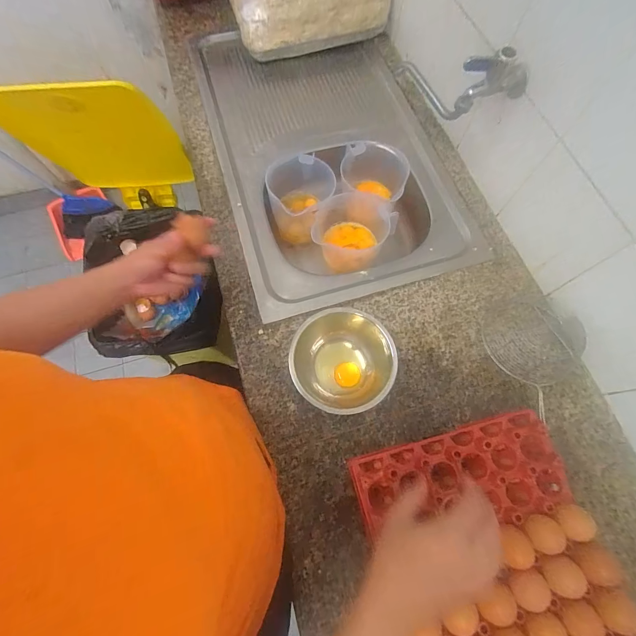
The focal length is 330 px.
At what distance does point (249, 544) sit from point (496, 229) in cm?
73.4

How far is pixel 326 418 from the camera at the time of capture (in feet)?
1.88

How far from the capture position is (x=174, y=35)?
0.94 m

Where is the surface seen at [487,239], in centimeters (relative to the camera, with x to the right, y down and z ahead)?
(36.5, -16.9, 71.0)

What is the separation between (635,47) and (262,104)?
723mm

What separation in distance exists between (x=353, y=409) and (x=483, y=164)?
2.050 ft

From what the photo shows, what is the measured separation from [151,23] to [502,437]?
1.69 meters

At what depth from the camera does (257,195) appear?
2.453 feet

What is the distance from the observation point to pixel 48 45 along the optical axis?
1.25 m

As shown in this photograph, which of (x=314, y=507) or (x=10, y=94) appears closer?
(x=314, y=507)

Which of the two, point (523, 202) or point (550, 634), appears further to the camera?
point (523, 202)

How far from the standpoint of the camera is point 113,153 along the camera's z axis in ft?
2.71

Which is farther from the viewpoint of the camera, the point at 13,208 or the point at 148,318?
the point at 13,208

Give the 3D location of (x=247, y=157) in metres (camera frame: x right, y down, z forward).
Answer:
(-0.169, -0.383, 0.790)

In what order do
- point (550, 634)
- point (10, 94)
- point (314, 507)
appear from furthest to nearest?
point (10, 94), point (314, 507), point (550, 634)

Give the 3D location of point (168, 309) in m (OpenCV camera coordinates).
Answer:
(-0.451, -0.026, 0.994)

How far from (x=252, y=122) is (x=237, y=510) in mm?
850

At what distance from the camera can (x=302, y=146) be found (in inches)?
32.81

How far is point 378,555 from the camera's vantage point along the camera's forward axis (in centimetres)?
32.7

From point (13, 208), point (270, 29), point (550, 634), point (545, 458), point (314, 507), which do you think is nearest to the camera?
point (550, 634)

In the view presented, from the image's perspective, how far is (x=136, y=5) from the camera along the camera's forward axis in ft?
3.79

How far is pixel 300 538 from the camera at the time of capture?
0.51 meters

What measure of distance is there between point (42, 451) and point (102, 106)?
788mm
